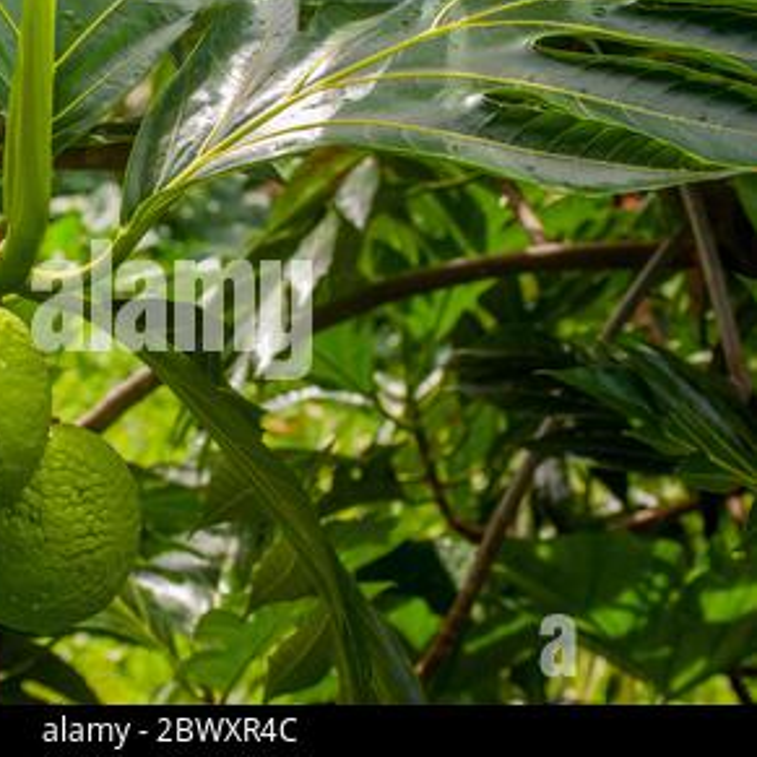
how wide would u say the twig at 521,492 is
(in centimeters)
about 1.4 centimeters
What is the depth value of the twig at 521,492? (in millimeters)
about 1995 millimeters
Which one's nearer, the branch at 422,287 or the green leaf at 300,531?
the green leaf
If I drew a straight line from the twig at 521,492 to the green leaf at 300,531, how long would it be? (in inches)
about 17.9 inches
